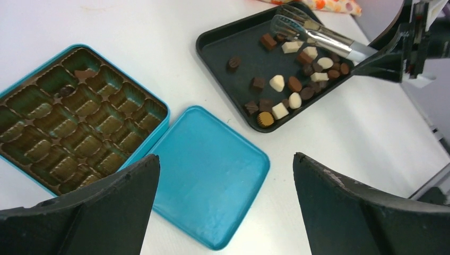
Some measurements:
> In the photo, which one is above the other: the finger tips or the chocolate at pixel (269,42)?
the chocolate at pixel (269,42)
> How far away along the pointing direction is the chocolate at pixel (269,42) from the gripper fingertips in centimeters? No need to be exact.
40 cm
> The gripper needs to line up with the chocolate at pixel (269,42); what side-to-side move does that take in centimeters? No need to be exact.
10 cm right
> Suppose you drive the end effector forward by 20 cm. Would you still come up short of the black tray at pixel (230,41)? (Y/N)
Y
